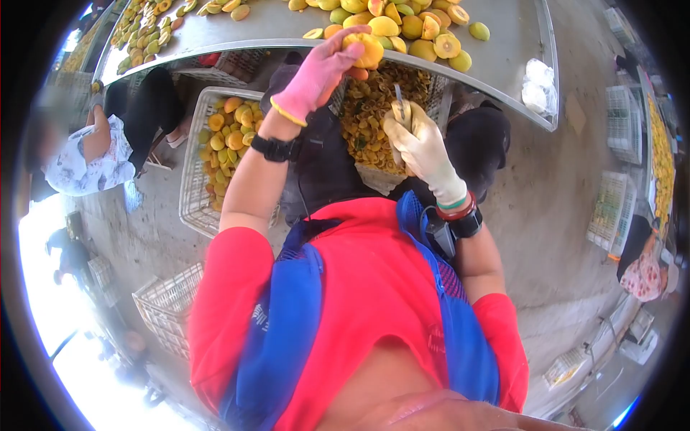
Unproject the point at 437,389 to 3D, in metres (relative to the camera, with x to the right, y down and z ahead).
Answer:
(0.074, 0.158, 0.140)

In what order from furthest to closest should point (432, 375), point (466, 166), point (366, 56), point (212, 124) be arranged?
point (212, 124) → point (466, 166) → point (366, 56) → point (432, 375)

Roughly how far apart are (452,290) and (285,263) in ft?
0.685

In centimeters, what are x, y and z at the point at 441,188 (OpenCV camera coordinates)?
(11.9, -3.5, 28.4)

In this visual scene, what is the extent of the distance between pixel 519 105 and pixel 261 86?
96.9 centimetres

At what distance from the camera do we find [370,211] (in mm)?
429

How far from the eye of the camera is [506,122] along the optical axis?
35.0cm

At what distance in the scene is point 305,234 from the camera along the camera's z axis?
374 mm

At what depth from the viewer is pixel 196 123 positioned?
596 millimetres

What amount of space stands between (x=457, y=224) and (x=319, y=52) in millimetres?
316

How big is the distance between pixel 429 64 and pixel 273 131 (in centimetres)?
34.7

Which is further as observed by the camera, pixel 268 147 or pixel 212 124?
pixel 212 124

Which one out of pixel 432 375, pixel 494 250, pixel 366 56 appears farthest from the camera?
pixel 494 250

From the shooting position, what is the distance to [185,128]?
785mm

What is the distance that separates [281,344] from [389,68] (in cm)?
92.0

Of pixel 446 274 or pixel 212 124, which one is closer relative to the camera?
pixel 446 274

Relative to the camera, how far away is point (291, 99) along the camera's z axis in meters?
0.254

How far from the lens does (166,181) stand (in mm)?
947

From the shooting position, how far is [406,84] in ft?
2.438

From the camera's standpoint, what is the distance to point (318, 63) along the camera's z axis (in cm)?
23.5

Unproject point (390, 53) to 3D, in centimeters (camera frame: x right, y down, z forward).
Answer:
(7.3, -33.3, 36.5)

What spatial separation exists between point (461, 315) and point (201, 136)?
935 mm

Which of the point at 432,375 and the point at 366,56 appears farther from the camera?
the point at 366,56
